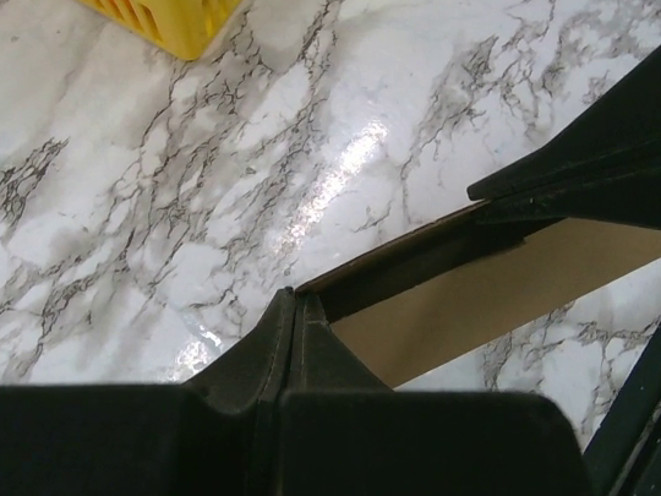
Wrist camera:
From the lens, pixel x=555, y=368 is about 30.9 cm away.
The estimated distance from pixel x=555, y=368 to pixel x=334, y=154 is 19.8 cm.
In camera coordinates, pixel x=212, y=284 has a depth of 29.3 cm.
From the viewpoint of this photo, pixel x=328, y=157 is 31.8 cm away.
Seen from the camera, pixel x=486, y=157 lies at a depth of 33.2 cm.
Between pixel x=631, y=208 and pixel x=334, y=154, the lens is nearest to pixel x=631, y=208.
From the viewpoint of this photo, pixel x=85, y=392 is 3.4 cm away.
